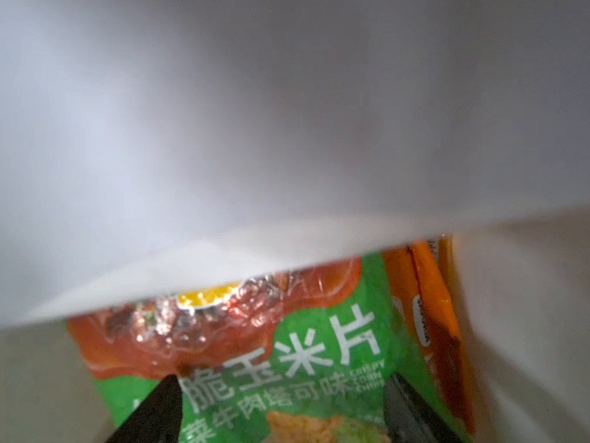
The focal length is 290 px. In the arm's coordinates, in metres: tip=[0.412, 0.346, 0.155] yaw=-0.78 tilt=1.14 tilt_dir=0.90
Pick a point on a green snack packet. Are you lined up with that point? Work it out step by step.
Green snack packet: pixel (290, 362)
Going straight down, the gripper lands at: (280, 384)
Offset right in the image: about 0.004 m
Offset up in the image: about 0.004 m
Image right, in the arm's axes = (cos(yaw), sin(yaw)) = (cos(-0.78), sin(-0.78)) = (0.711, -0.703)
Image up, in the arm's axes = (-sin(yaw), cos(yaw)) = (0.703, 0.711)
Move = offset right * image right + offset up * image up = 0.004 * (0.711, -0.703) + 0.004 * (0.703, 0.711) = (0.006, 0.000) m
Goal = tip + move = (0.412, 0.346) + (0.006, 0.000) = (0.418, 0.346) m
Distance to move = sqrt(0.006^2 + 0.000^2) = 0.006 m
Lined up (within 0.02 m)? 0.006 < 0.02, so yes
